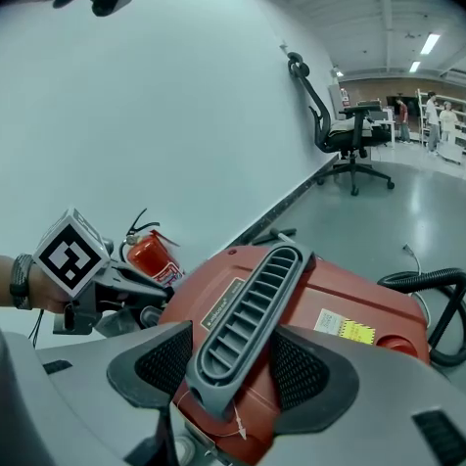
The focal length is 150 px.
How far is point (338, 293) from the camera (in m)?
0.106
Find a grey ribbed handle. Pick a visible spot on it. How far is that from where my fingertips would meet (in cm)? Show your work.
Where the fingertips would meet: pixel (220, 320), depth ≈ 10.7 cm
Grey ribbed handle: pixel (249, 299), depth ≈ 10.3 cm
Forward = object depth − fingertip depth = 10.3 − 10.7 = -0.4 cm
Right of the fingertips ≈ 2.1 cm
Down from the fingertips ≈ -1.9 cm
Distance = √(forward² + right² + down²) = √((-0.4)² + 2.1² + (-1.9)²) = 2.9 cm
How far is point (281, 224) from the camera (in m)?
0.944
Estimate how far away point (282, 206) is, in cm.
100.5
